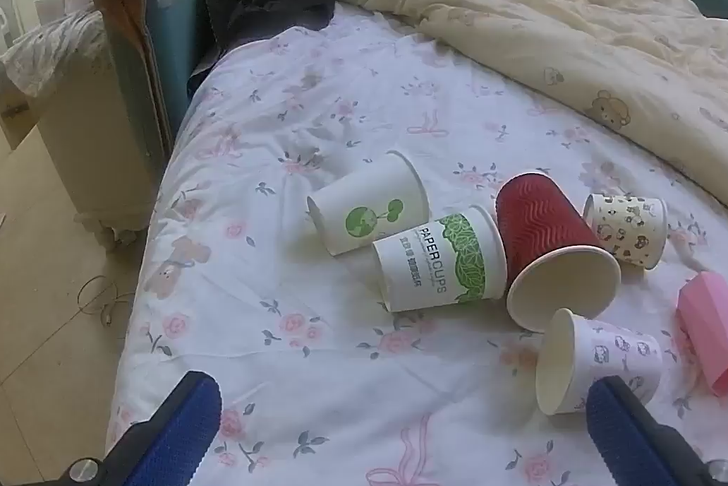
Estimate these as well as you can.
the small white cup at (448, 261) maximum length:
0.086 metres
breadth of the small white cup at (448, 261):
0.060 metres
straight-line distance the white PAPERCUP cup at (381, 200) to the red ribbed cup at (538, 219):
0.120 metres
